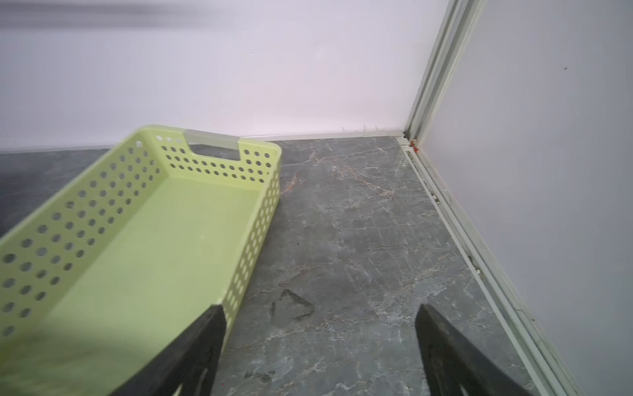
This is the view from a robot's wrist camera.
In camera coordinates, the pale green perforated basket at x=86, y=219 has a depth of 25 cm.
Point x=402, y=237 lies at a distance from the pale green perforated basket at x=86, y=219 of about 39 cm.
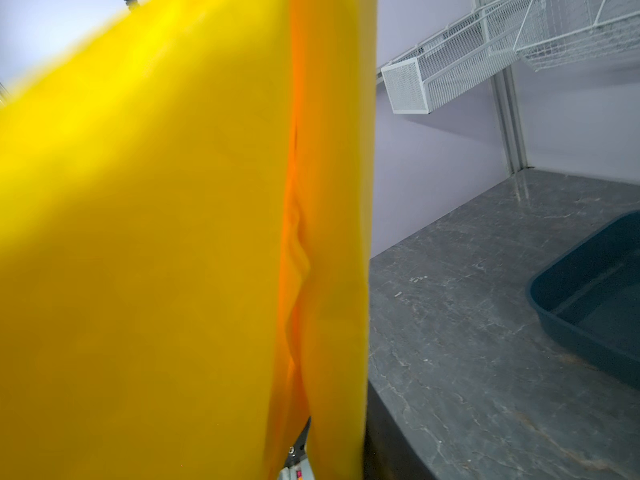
In camera coordinates, point x=458, y=155 has a depth of 76 cm.
Point x=559, y=200 lies at a distance from the dark blue tray at x=617, y=316 of about 30 cm.
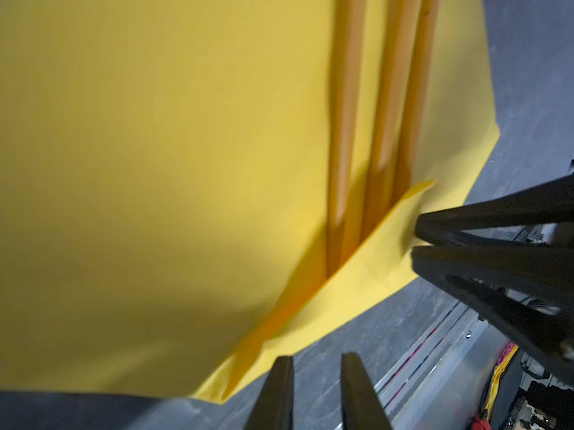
In camera coordinates, the paper napkin at x=117, y=155 has a depth of 7 cm.
Point x=502, y=151 lies at a distance from the paper napkin at x=117, y=155 of about 26 cm.
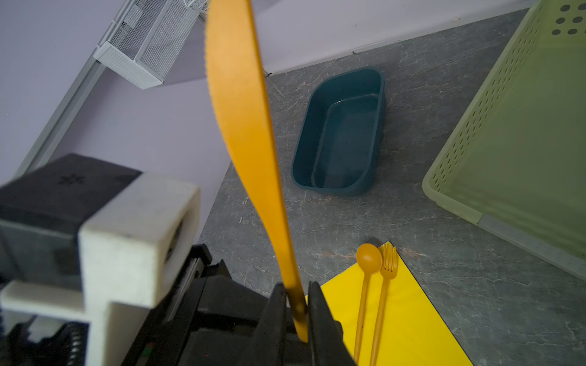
In camera coordinates, the blue tub at x=304, y=142 has a depth of 45 cm.
The spoon at x=365, y=285 lies at a distance from the paper napkin at x=412, y=316 of about 7 cm.
